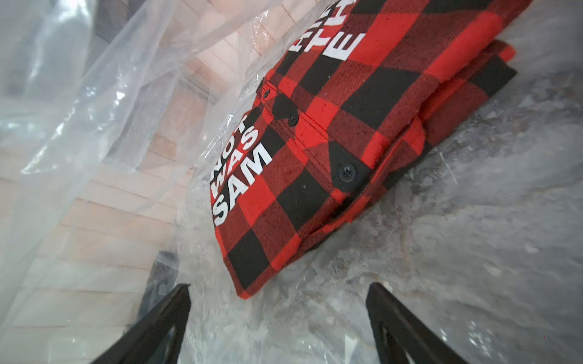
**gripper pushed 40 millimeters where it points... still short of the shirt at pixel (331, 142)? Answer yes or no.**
Yes.

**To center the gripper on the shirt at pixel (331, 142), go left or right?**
Right.

